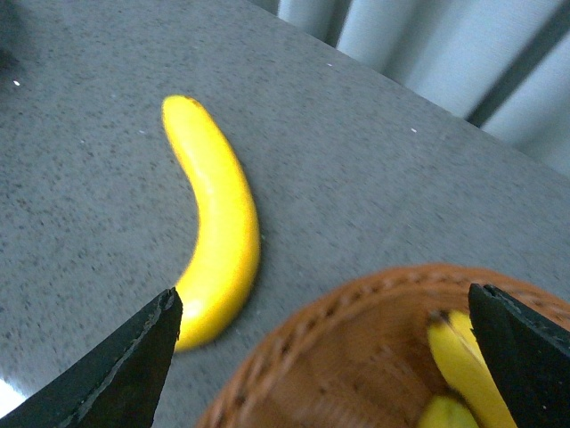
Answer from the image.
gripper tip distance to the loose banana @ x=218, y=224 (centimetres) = 12.4
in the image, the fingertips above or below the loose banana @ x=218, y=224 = below
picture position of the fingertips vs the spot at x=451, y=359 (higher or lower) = higher
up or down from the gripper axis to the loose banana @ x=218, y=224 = down
